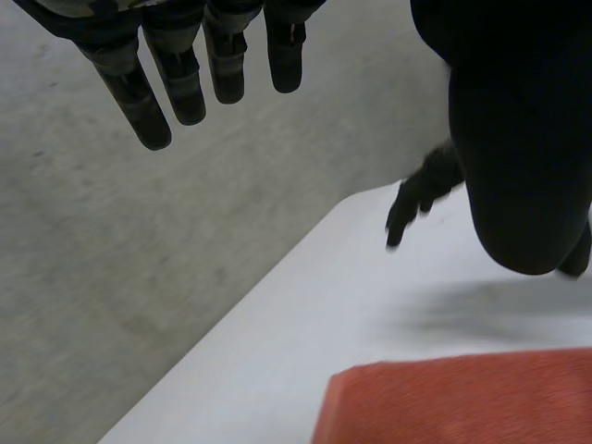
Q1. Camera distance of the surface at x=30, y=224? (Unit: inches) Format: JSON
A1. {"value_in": 21.9}

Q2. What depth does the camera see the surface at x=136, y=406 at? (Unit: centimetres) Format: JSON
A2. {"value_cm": 60.8}

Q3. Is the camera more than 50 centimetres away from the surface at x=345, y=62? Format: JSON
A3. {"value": true}

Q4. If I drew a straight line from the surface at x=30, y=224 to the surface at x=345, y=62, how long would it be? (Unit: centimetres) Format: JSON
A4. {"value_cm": 94.1}

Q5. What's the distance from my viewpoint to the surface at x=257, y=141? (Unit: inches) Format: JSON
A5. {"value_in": 34.0}

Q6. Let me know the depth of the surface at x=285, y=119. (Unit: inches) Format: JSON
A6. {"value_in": 36.6}

